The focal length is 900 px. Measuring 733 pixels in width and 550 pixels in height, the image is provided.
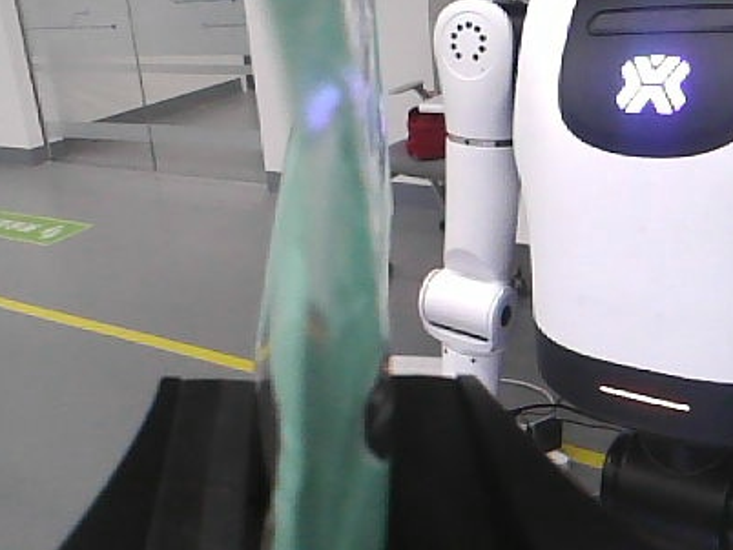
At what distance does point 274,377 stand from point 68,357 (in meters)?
3.00

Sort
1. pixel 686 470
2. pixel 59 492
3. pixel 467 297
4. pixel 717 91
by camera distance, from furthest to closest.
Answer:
pixel 59 492, pixel 467 297, pixel 686 470, pixel 717 91

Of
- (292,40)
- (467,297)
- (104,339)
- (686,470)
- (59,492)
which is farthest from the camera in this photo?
(104,339)

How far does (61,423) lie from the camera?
8.298 ft

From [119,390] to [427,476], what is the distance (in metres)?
2.70

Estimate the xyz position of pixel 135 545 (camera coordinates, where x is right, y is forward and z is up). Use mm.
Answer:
(-20, 79, -23)

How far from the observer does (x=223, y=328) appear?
3.01 metres

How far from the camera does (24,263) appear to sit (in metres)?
3.83

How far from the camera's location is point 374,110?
0.284 feet

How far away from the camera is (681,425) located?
79.3 cm

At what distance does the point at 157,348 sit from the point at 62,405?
394 millimetres

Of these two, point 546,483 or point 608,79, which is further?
point 608,79

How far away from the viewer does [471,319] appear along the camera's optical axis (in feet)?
3.29

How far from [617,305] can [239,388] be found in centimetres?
72.3

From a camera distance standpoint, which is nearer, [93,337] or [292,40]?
[292,40]

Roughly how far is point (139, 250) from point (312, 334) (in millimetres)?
3878

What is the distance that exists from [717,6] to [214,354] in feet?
7.58

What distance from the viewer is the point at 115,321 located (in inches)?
124.34

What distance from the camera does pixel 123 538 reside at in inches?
3.15

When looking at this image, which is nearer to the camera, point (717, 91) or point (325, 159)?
point (325, 159)

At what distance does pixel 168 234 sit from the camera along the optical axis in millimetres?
4006

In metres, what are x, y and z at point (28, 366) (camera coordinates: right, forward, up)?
(-1.087, 2.883, -0.296)

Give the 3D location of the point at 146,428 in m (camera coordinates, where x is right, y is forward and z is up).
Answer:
(-0.023, 0.097, -0.016)
